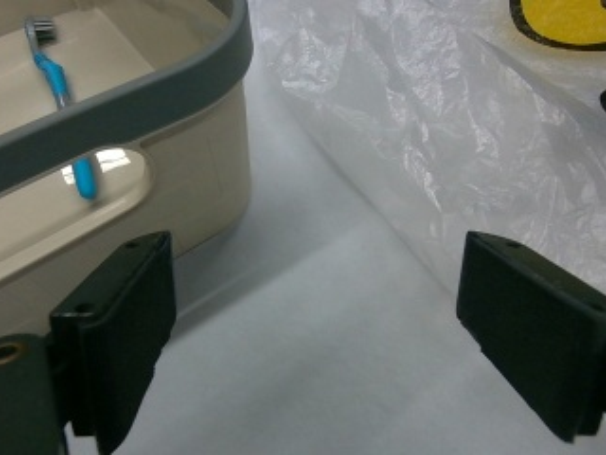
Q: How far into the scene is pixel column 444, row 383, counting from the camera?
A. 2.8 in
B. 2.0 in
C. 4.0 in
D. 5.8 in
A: D
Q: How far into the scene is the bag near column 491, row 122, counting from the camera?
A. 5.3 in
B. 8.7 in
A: B
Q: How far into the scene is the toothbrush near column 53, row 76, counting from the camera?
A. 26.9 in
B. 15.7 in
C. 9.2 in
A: C
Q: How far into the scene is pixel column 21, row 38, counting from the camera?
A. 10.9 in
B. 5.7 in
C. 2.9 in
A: A
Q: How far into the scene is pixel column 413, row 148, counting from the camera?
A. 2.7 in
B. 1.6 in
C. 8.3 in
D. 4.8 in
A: C
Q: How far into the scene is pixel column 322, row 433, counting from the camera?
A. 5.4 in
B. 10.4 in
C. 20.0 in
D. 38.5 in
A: A
